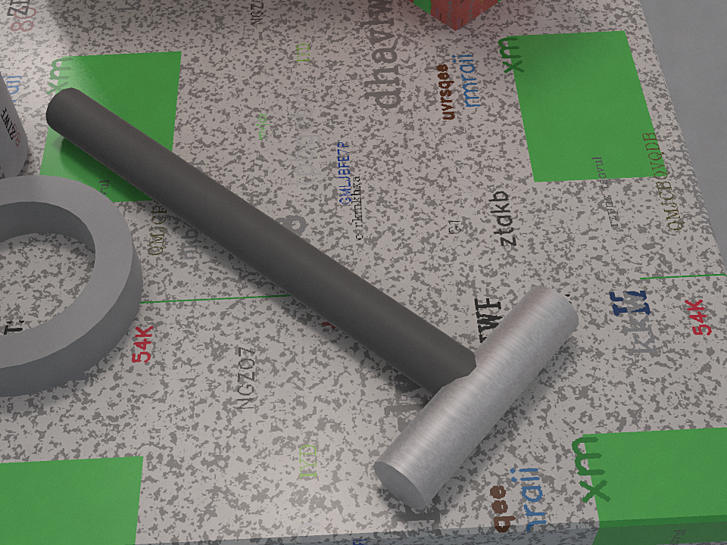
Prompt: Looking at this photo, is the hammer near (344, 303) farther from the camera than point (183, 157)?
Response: Nope.

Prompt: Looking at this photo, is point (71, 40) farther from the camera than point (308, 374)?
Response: Yep.

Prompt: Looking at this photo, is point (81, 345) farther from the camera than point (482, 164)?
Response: Nope.

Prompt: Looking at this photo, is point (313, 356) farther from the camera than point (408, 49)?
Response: Nope.

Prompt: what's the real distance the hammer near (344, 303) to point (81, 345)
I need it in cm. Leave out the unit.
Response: 11.6

